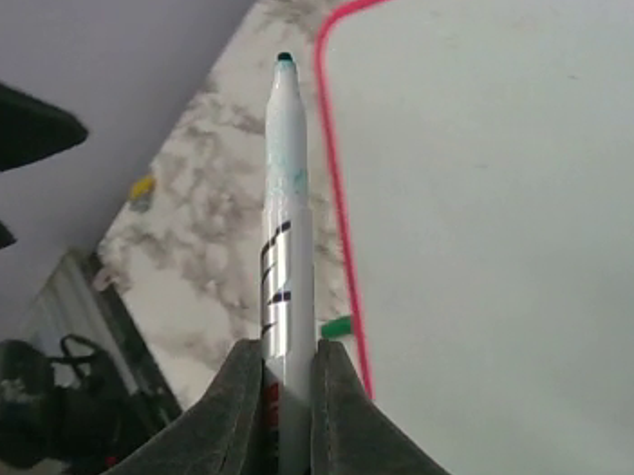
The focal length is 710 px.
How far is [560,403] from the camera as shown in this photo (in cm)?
29.9

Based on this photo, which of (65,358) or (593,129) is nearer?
(593,129)

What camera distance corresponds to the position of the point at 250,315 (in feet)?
1.90

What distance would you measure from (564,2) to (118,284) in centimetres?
58.6

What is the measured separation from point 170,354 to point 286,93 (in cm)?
52.9

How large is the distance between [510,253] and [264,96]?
1.422 ft

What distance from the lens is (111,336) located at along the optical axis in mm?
726

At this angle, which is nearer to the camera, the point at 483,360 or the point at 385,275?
the point at 483,360

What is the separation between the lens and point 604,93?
265 millimetres

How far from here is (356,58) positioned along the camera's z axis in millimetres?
345

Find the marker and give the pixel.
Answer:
(284, 201)

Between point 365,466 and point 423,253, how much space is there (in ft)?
0.85

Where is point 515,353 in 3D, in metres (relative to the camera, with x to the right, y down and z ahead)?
(0.087, 0.051, 0.309)

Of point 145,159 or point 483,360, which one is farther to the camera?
point 145,159

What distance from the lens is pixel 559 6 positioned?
27.1cm

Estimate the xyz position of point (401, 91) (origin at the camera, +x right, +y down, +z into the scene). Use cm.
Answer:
(3.9, -6.7, 33.0)

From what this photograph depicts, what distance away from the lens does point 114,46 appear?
78.1 cm

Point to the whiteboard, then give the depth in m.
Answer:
[611, 219], 0.271 m

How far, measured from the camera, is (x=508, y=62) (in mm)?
290
